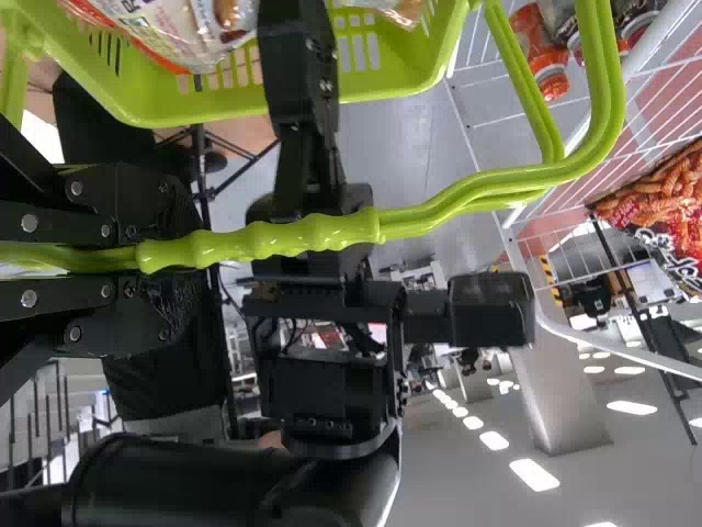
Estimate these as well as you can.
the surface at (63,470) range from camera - 580.9cm
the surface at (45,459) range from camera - 563.2cm
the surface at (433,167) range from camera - 255.1cm
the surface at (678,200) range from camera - 51.2cm
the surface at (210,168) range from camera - 161.7cm
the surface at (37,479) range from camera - 560.1cm
